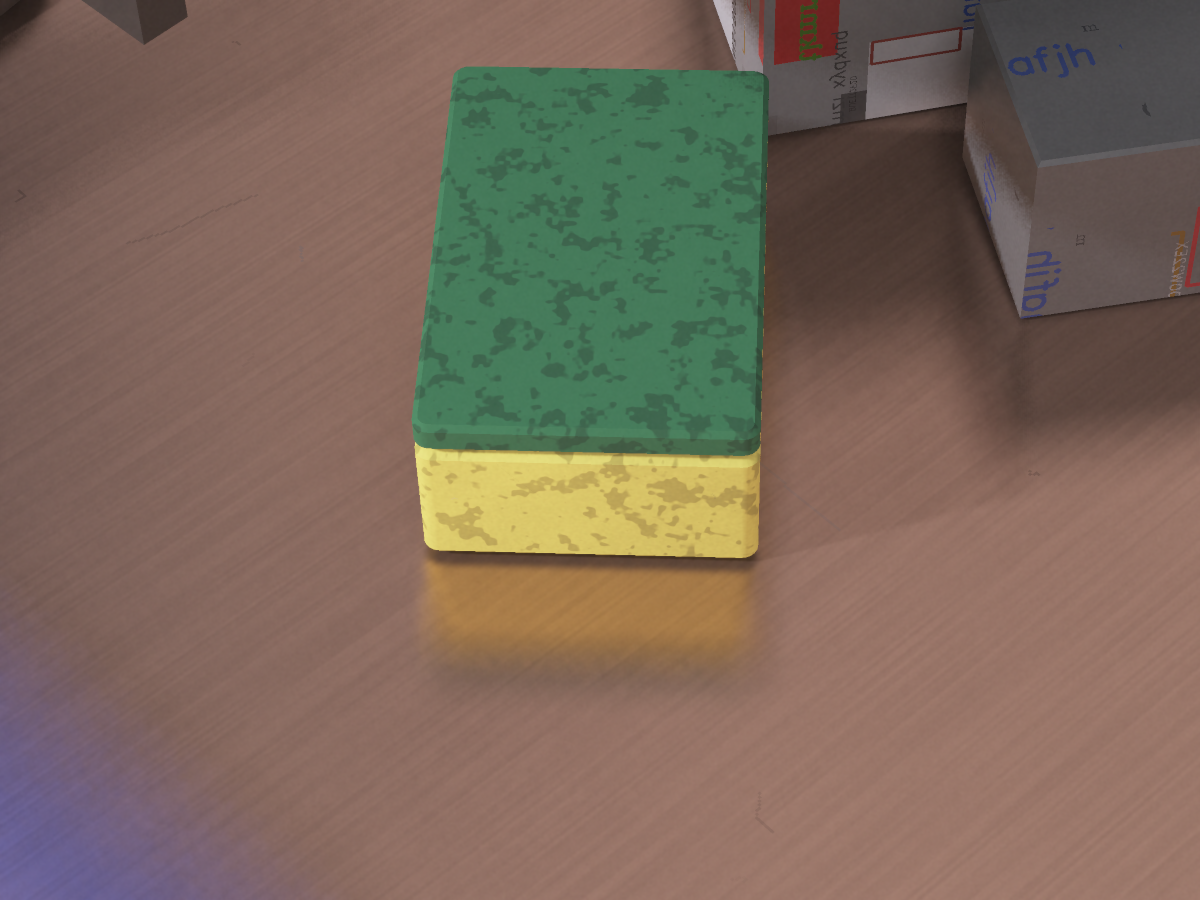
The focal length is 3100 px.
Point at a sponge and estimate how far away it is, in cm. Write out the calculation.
Pixel: (596, 314)
Endpoints: (425, 306), (763, 314)
Size in the image = sqrt((763 - 425)^2 + (314 - 306)^2) = 338 px
Real size: about 5.7 cm
Distance = focal length * real size / size in the image = 3100 * 5.7 / 338 = 52.3 cm
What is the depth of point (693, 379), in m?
0.51
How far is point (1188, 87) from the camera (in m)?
0.55
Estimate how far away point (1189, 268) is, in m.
0.56
